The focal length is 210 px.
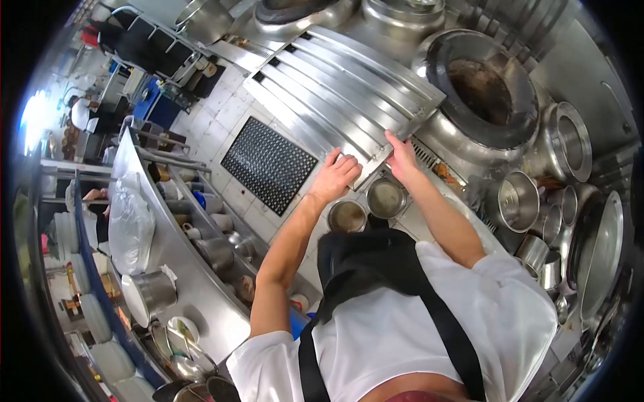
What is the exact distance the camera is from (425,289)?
234 mm

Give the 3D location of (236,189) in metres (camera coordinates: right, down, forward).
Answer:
(-0.806, -0.075, 1.628)

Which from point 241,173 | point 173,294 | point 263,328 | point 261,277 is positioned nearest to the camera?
point 263,328

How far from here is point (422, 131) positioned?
0.638 metres

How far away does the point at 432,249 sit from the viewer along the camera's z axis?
1.275 ft

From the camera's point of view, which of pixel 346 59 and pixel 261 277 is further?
pixel 346 59

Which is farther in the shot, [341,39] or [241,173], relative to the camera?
[241,173]

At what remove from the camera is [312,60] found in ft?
2.069

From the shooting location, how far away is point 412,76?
0.543 metres

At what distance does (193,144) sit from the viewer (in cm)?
183.5

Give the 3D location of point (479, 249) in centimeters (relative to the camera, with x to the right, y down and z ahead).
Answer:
(31.0, 10.6, 34.5)

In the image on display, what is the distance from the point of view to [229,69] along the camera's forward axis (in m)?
1.755

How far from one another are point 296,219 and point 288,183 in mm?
1107

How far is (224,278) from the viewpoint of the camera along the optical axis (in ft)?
3.079

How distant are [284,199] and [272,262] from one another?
1.164 metres

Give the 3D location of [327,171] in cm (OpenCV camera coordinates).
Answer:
(-1.0, -6.7, 51.1)

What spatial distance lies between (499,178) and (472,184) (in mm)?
131

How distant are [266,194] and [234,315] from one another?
3.400ft

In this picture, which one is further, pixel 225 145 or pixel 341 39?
pixel 225 145

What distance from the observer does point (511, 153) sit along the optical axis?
0.495m

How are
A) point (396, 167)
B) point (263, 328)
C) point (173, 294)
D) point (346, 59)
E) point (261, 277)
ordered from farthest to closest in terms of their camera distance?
point (173, 294) > point (346, 59) > point (396, 167) > point (261, 277) > point (263, 328)

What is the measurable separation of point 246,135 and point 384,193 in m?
1.248

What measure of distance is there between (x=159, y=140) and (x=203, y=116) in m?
0.561
